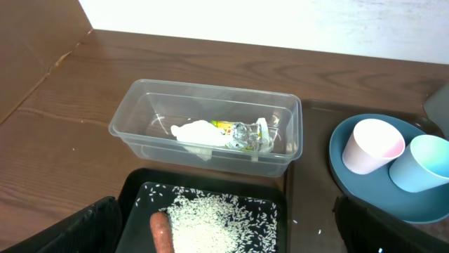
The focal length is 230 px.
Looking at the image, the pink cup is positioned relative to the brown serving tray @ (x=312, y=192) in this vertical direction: up.
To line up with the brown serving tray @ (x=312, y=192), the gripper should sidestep right.
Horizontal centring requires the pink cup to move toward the left.
